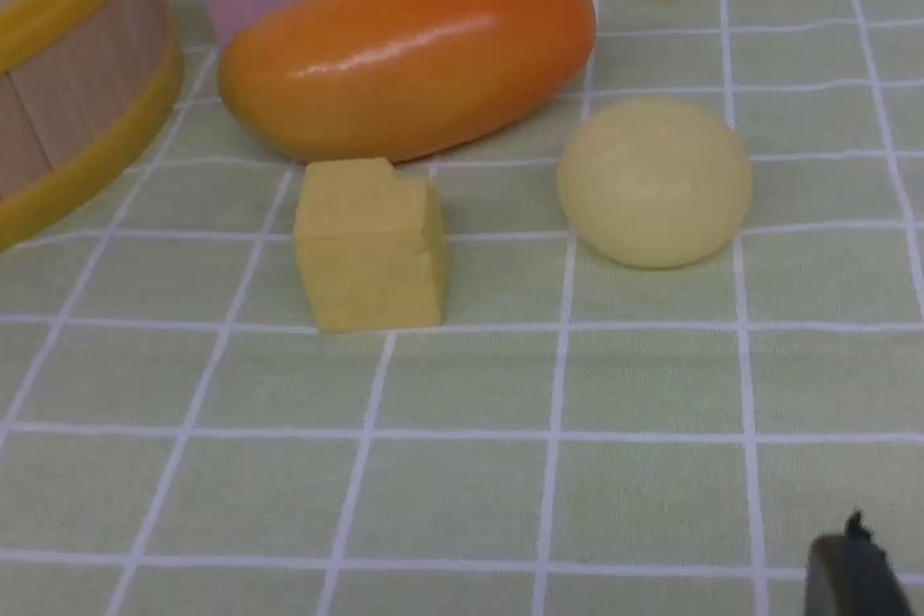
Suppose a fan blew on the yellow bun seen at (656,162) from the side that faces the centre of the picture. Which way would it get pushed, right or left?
Right
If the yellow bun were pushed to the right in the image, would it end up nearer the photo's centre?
No
